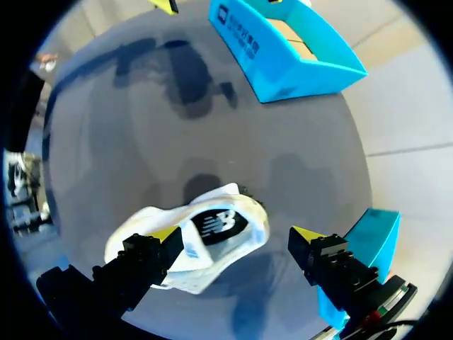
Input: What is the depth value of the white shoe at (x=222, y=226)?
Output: 0.209 m
